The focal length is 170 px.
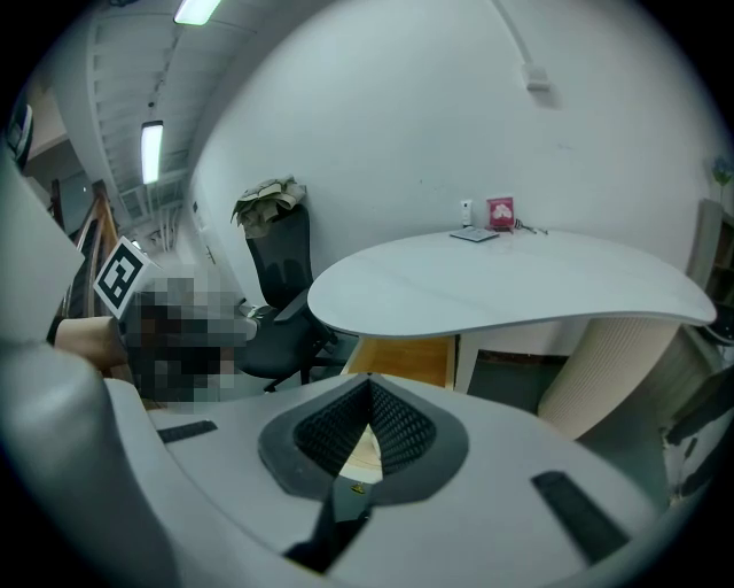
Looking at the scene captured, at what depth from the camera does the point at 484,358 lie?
852mm

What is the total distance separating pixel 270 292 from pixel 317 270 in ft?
1.147

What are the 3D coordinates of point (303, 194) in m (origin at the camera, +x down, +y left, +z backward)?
(-0.526, 0.351, -0.838)

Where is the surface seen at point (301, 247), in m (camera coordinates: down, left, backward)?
(-0.234, 0.356, -0.871)

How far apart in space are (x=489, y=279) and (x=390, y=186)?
604 mm

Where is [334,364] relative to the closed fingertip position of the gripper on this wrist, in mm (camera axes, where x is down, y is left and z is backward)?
(368, 188, -839)

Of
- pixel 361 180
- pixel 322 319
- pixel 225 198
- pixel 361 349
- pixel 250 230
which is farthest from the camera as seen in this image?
pixel 225 198

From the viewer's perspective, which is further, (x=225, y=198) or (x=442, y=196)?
(x=225, y=198)

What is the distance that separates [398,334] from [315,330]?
66.3cm

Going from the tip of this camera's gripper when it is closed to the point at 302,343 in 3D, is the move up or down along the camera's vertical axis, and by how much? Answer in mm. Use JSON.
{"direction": "down", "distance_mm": 186}

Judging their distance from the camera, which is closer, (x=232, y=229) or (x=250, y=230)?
(x=250, y=230)

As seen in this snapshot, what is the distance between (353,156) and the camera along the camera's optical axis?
68.3cm

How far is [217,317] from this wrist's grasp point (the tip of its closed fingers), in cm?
14.3

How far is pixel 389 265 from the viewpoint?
1.504 ft

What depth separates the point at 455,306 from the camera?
0.248 meters

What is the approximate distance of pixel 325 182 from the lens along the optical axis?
0.817 meters

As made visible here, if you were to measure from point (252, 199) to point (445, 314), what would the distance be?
3.209 ft

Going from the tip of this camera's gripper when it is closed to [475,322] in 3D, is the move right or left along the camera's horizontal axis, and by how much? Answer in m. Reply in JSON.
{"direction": "right", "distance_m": 0.150}

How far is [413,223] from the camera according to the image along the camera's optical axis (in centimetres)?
71.8

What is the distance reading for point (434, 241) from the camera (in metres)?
0.565

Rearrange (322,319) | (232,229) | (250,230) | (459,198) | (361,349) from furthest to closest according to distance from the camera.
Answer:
(232,229) > (250,230) > (459,198) > (361,349) > (322,319)

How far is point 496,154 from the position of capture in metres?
0.434

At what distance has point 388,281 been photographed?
0.376 m

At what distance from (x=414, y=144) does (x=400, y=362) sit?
788 millimetres

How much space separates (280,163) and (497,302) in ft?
4.210

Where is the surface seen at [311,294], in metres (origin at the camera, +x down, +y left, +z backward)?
(0.007, 0.139, -0.413)
